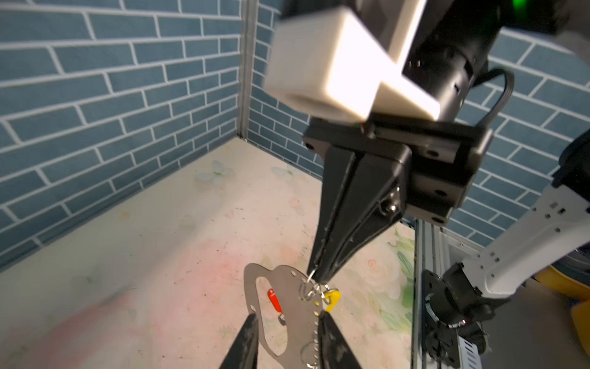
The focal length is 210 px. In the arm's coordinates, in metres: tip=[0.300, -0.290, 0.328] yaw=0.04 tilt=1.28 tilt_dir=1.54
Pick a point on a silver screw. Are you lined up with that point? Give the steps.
Silver screw: at (392, 206)
Going straight down, the gripper lands: below the image
Error right in the image ≈ 0.063 m
Error up in the image ≈ 0.057 m
Image right, in the arm's axes = (cos(yaw), sin(yaw)) = (cos(0.04), sin(0.04)) = (0.999, 0.040)
Image up, in the arm's axes = (-sin(yaw), cos(yaw)) = (-0.040, 0.999)
Move = error right · image right + error up · image up = 0.063 · (0.999, 0.040) + 0.057 · (-0.040, 0.999) = (0.061, 0.059) m
New position = tip + move = (0.300, -0.290) + (0.061, 0.059) = (0.361, -0.231) m
Distance to move = √(0.061² + 0.059²) = 0.085 m
Lined up (within 0.02 m)? 0.085 ≥ 0.02, so no
